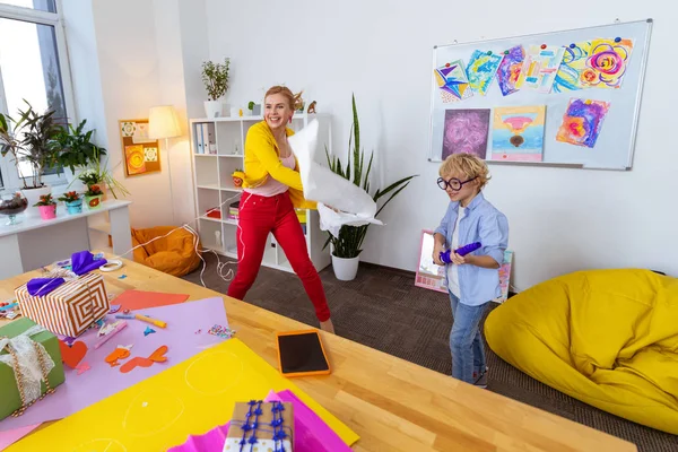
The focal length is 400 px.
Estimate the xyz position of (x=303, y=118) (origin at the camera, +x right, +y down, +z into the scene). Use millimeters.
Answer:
(-290, -880, 3266)

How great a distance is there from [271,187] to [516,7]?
6.74ft

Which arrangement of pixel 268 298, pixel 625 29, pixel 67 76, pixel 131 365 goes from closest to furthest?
pixel 131 365 < pixel 625 29 < pixel 268 298 < pixel 67 76

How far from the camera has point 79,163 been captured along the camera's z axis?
339cm

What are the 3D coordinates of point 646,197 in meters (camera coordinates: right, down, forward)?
(1.93, -0.18, 2.51)

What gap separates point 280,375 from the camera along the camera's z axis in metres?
1.07

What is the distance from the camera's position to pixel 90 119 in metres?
3.68

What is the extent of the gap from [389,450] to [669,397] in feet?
5.31

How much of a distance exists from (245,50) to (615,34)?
9.74ft

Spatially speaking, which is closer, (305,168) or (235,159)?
(305,168)

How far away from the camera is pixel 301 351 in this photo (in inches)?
45.4

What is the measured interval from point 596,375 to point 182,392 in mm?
1900

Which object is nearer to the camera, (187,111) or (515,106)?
(515,106)

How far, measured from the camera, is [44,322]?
1250 mm

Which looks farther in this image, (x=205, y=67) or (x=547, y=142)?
(x=205, y=67)

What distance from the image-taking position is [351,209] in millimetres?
1749

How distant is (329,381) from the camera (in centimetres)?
106

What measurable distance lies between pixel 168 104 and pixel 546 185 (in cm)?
355

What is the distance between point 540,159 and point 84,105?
12.9 feet

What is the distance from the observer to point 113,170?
12.1 feet

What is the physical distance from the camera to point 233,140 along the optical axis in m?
3.95

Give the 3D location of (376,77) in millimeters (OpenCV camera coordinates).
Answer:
(305, -1197, 3225)

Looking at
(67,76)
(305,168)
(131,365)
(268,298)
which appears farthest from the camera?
(67,76)
